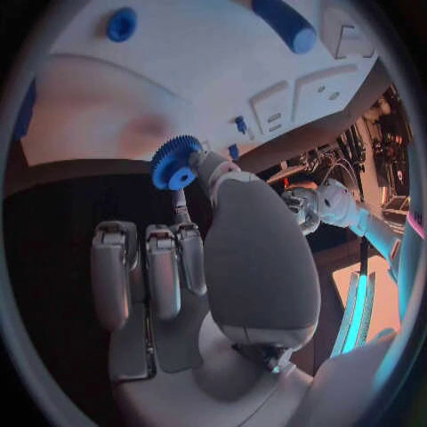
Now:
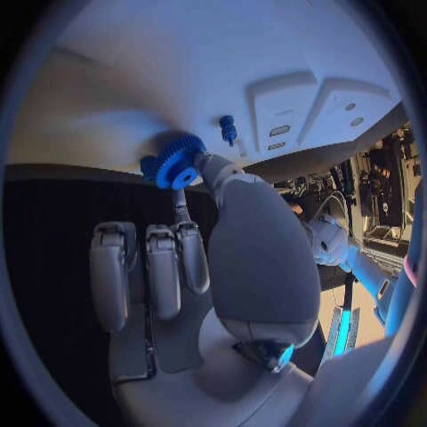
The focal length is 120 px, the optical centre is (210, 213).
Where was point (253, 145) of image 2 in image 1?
[258, 130]
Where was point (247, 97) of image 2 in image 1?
[250, 104]
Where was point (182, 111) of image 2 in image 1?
[213, 118]
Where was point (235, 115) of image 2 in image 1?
[244, 115]
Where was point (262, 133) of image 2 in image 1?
[263, 122]
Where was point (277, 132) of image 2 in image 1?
[273, 119]
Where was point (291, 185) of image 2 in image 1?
[304, 162]
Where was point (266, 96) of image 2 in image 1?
[260, 102]
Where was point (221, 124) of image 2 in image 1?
[236, 122]
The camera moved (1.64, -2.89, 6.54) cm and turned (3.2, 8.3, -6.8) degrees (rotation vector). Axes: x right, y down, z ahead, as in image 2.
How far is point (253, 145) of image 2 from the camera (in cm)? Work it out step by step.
Same point in image 1: (258, 130)
Lens distortion: too large to triangulate
Depth ≈ 14.8 cm
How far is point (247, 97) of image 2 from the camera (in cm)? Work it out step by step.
Same point in image 1: (250, 104)
Lens distortion: too large to triangulate
Depth ≈ 7.1 cm
